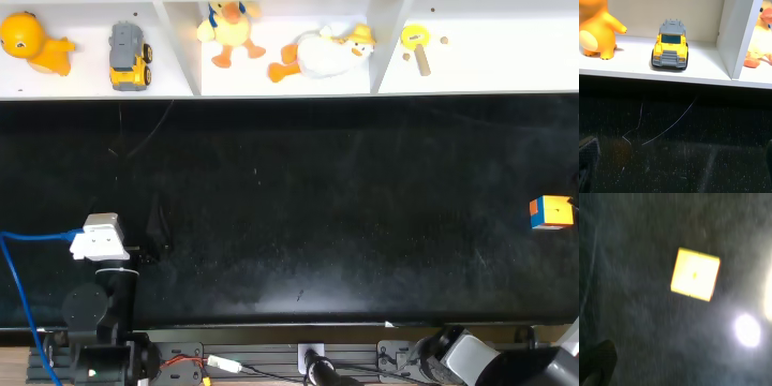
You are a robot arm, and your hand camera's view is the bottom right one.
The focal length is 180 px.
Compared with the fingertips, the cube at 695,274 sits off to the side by 0.8cm left.
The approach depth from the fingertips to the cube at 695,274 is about 12.6cm.
